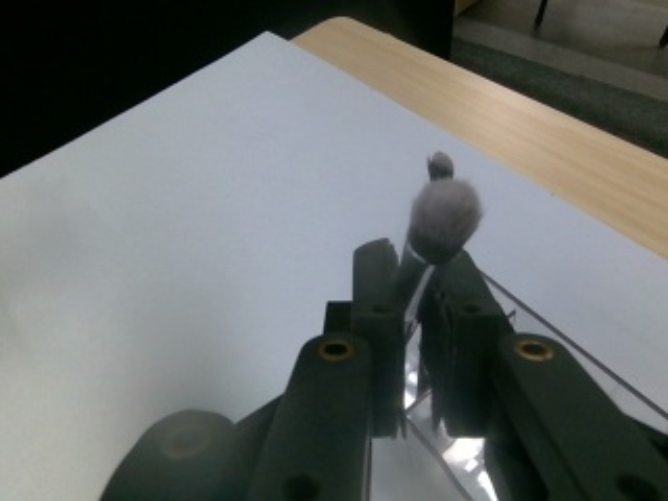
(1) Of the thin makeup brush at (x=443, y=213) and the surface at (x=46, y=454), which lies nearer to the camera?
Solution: the thin makeup brush at (x=443, y=213)
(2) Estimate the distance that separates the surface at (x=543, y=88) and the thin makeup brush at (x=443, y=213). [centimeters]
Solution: roughly 153.9 centimeters
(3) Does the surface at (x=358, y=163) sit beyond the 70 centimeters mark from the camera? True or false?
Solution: false
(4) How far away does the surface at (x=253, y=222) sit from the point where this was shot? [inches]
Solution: roughly 14.0 inches
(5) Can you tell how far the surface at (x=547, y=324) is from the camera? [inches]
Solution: roughly 10.1 inches
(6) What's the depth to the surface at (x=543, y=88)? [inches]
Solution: roughly 54.0 inches
